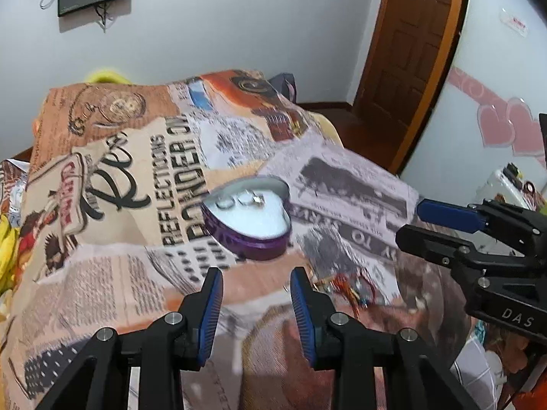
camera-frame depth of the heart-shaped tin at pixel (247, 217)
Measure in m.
Roughly 0.247 m from the viewpoint.
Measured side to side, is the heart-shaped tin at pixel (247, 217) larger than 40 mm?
Yes.
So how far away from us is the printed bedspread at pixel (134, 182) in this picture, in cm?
About 29.0 cm.
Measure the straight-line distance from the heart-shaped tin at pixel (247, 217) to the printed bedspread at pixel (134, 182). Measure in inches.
Approximately 6.7 in.
